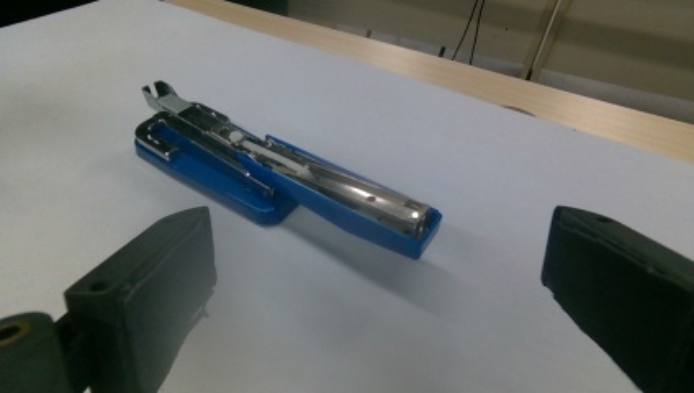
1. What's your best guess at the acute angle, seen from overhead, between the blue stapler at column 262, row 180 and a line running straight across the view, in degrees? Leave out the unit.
35
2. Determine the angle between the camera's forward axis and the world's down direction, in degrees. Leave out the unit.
44
